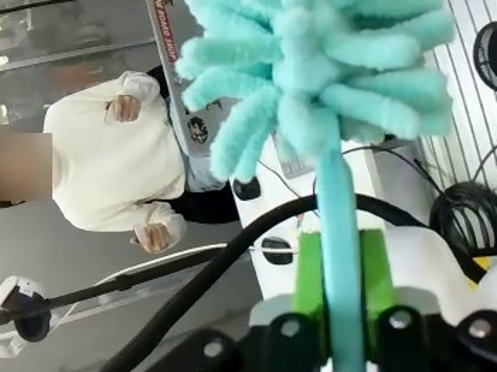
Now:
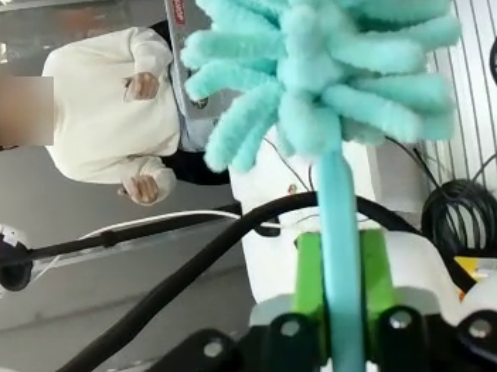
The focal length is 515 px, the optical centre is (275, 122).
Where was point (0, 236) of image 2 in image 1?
[16, 288]
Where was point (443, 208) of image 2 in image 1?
[449, 213]
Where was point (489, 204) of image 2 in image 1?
[493, 203]
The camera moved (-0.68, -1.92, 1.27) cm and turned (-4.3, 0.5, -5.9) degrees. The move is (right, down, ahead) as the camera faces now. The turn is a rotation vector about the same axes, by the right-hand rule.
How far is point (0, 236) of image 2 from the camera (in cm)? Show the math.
Match in image 1: (16, 288)
Lens distortion: too large to triangulate
Depth by eye ≈ 88.2 cm
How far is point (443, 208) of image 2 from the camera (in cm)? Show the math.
Match in image 1: (449, 213)
Lens distortion: too large to triangulate
Depth by eye ≈ 63.7 cm
